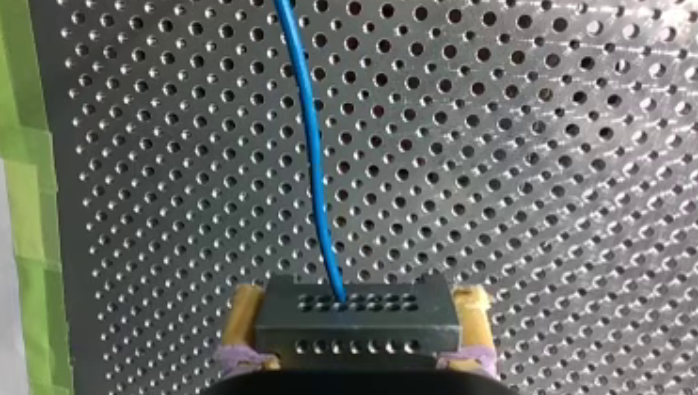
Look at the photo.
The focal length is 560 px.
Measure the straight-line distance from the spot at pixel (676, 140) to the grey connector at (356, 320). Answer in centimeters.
31.1 centimeters
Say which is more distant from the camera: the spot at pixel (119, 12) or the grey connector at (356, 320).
The spot at pixel (119, 12)
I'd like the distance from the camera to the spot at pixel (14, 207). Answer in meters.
0.438 meters
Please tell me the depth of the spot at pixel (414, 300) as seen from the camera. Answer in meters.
0.122 meters
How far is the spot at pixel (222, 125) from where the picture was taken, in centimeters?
38.7 centimeters
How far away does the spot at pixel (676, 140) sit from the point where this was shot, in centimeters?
34.7 centimeters
